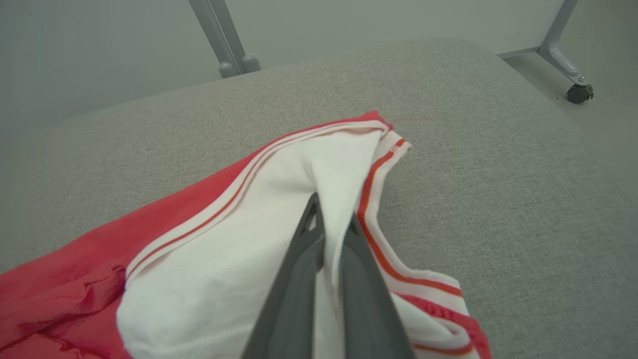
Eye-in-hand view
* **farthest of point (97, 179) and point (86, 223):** point (97, 179)
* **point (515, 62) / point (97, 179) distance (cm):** 121.0
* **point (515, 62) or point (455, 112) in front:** point (455, 112)
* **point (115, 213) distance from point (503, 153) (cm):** 37.0
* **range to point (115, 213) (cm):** 22.9
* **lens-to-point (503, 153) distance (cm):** 22.4
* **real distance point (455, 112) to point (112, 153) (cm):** 39.3
